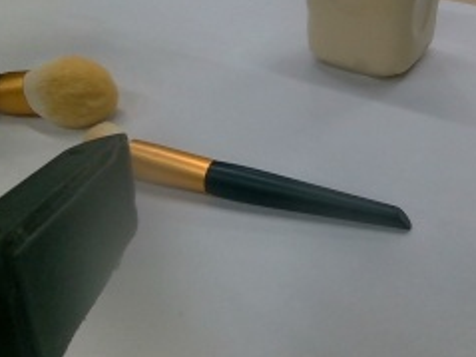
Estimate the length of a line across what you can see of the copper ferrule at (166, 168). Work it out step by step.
Real span ≈ 1.8 cm
Edges: (163, 185), (171, 150)
Span in the image = √((171 - 163)² + (185 - 150)²) = 36 px
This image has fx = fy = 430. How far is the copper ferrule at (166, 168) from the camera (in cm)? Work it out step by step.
Distance = focal length · real span / span in the image = 430 · 1.8 / 36 = 21.5 cm
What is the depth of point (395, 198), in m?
0.213
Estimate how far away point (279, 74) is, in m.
0.320
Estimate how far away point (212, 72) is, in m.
0.326
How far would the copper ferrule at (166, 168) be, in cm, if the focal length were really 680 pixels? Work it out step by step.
Distance = focal length · real span / span in the image = 680 · 1.8 / 36 = 34.0 cm
